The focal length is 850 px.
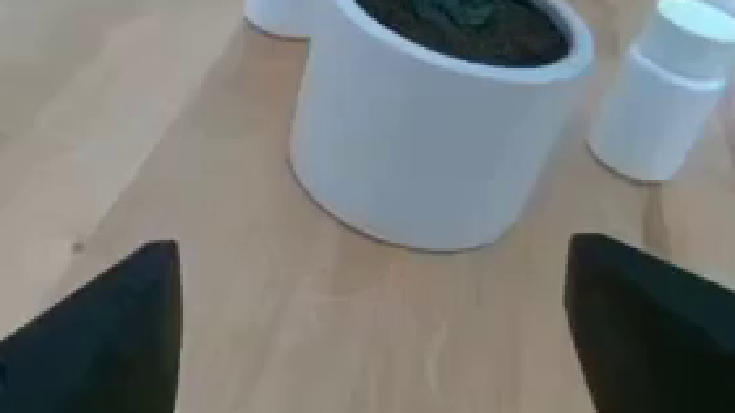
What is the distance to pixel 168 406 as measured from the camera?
3.85 inches

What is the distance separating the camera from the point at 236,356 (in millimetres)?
246

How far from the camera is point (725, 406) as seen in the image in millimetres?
79

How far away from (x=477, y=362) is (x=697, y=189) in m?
0.158

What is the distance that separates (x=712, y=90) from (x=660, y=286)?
0.920 feet

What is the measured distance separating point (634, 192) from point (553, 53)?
9.8 cm

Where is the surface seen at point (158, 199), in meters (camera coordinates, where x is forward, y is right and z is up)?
(0.286, -0.072, 0.002)

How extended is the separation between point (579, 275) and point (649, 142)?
26.8 cm

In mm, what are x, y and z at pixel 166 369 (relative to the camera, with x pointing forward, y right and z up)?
(95, -23, -18)

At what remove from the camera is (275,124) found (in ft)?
1.104

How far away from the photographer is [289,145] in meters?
0.323

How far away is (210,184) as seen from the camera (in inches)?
11.77

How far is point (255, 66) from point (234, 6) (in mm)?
55

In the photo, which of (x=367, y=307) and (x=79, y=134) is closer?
(x=367, y=307)

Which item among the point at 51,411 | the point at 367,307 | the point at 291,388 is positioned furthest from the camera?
the point at 367,307

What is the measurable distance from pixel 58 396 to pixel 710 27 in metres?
0.319

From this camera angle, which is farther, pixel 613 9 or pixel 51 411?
pixel 613 9

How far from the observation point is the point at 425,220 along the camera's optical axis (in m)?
0.295

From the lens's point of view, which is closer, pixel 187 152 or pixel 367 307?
pixel 367 307

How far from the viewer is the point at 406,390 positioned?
0.253m

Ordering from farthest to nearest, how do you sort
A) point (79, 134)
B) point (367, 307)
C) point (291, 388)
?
point (79, 134) → point (367, 307) → point (291, 388)

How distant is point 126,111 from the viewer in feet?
1.047

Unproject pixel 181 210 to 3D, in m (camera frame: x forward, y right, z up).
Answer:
(0.286, -0.064, -0.001)
